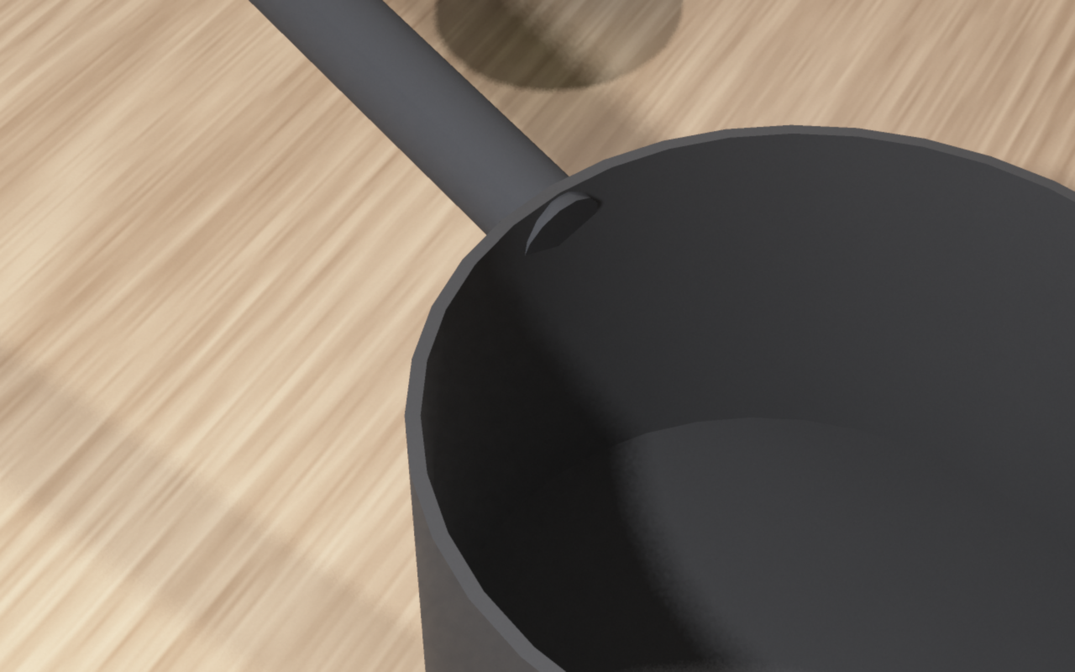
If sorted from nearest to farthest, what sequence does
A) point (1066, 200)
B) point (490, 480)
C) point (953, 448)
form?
point (1066, 200)
point (490, 480)
point (953, 448)

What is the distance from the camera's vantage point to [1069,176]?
54.4cm

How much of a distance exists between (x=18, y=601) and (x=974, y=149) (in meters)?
0.305

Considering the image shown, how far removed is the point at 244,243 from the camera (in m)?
0.516

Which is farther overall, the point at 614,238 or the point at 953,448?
the point at 953,448

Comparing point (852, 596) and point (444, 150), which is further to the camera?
point (852, 596)

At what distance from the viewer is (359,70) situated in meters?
0.410

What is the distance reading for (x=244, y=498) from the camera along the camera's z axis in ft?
1.480

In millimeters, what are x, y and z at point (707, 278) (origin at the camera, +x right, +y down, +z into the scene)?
(40, -14, 432)

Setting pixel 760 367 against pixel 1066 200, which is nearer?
pixel 1066 200

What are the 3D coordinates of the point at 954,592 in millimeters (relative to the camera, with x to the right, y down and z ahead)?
(98, 60, 431)

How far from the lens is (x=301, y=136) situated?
0.549m

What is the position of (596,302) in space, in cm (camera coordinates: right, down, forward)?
(1.4, -0.8, 42.1)

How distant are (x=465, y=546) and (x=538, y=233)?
0.263 ft

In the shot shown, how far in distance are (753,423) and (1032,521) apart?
2.84 inches

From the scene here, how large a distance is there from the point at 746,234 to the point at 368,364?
11.5 centimetres

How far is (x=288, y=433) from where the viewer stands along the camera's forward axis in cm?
46.6

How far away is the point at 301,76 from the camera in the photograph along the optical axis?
0.569 meters

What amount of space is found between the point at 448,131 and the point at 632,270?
5.5cm

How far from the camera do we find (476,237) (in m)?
0.520

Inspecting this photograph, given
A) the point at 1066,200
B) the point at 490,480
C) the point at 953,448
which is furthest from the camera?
the point at 953,448

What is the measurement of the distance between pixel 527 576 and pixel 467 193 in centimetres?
9.5

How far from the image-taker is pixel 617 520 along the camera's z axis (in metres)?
0.444
